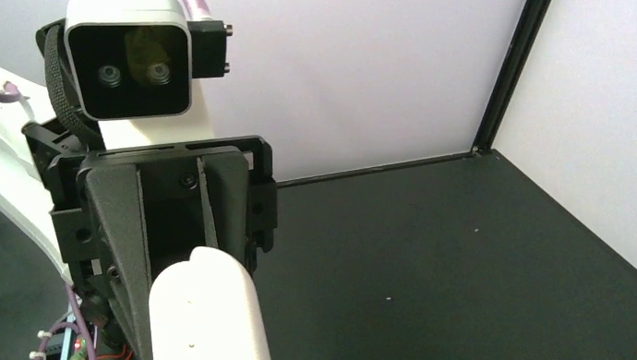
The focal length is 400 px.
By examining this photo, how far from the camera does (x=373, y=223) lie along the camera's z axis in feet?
2.305

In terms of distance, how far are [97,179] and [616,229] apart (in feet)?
2.686

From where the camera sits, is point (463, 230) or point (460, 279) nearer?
point (460, 279)

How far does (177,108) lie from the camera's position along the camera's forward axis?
0.158 meters

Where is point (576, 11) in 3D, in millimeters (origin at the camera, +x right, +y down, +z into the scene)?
(437, -287, 709)

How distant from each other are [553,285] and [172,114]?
25.69 inches

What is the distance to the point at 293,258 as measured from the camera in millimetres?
627

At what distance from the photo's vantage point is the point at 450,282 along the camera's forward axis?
0.615m

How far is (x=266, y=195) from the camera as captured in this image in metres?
0.197

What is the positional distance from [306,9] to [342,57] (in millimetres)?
113

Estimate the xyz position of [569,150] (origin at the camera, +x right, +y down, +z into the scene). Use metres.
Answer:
(0.458, -0.055, 0.767)

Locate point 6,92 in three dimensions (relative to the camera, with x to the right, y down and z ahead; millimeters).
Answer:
(-245, -69, 293)

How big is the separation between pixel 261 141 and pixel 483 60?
75.7 centimetres

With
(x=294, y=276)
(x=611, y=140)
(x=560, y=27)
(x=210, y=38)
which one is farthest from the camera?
(x=560, y=27)

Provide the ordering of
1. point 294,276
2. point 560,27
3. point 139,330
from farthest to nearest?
1. point 560,27
2. point 294,276
3. point 139,330

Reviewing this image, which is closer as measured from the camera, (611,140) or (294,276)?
(294,276)

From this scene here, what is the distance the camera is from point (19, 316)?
19.71 inches

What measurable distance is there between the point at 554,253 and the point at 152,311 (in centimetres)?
71.7

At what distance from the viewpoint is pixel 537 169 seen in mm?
843

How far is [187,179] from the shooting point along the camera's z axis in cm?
17.0

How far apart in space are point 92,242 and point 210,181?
64mm

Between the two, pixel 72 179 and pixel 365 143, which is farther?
pixel 365 143

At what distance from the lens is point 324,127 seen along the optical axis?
0.800 m
